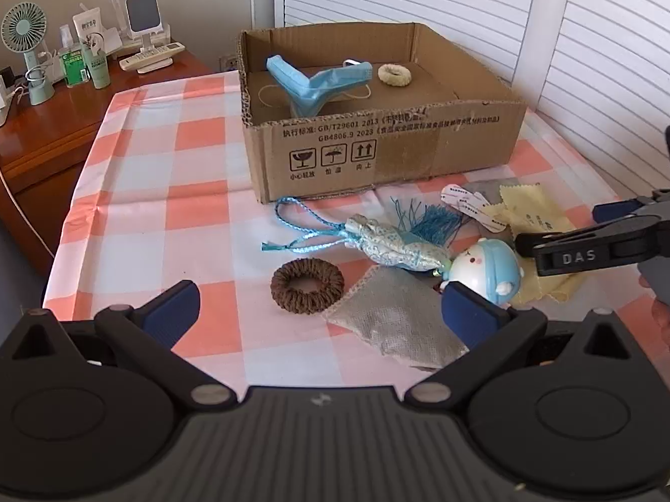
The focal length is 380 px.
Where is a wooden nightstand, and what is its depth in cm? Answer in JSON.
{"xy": [44, 142], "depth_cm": 48.4}
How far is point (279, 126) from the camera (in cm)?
26.0
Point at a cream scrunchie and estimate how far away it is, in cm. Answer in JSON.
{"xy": [393, 75], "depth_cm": 44.4}
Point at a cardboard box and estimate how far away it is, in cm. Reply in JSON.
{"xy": [454, 120], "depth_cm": 29.4}
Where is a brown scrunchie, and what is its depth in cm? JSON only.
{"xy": [298, 301], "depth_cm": 23.2}
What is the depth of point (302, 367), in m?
0.212
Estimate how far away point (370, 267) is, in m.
0.269
